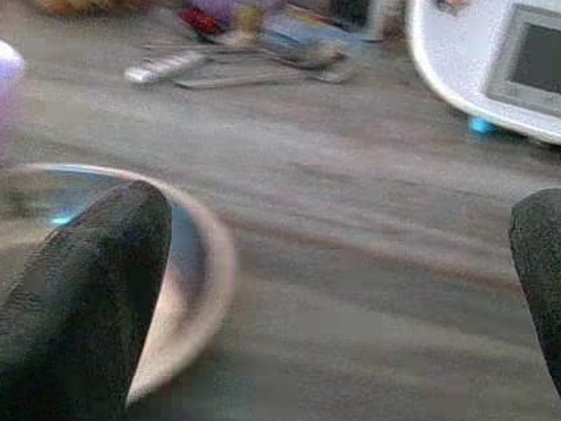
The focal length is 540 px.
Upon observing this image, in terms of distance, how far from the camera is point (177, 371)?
7.51 inches

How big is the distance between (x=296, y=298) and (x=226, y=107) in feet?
0.678

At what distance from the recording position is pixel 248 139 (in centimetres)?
35.8

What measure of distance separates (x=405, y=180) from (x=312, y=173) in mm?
61

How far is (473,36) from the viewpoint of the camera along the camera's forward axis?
0.411 metres

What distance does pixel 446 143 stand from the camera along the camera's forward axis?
1.289 ft

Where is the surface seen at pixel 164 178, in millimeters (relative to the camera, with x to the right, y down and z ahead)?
(-66, -18, 303)

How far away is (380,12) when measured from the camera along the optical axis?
592 millimetres

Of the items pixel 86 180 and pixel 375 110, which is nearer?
pixel 86 180

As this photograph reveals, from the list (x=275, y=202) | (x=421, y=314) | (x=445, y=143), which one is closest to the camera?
(x=421, y=314)

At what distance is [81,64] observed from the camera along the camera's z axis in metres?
0.433

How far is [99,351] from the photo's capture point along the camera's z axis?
71mm

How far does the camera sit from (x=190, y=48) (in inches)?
19.19

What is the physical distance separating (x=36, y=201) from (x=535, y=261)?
19.9cm

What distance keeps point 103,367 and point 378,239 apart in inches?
8.60

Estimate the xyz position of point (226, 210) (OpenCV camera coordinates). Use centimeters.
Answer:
(-2.9, -0.1, 28.4)

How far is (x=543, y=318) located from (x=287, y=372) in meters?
0.126

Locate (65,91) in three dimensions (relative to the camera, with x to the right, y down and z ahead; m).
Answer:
(-0.155, -0.086, 0.384)

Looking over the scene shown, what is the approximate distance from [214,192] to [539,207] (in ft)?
0.731

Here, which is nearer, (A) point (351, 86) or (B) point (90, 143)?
(B) point (90, 143)

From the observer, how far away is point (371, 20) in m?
0.589

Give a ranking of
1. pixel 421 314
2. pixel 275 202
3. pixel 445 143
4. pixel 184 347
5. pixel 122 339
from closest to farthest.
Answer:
pixel 122 339, pixel 184 347, pixel 421 314, pixel 275 202, pixel 445 143

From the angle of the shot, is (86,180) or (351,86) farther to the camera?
(351,86)
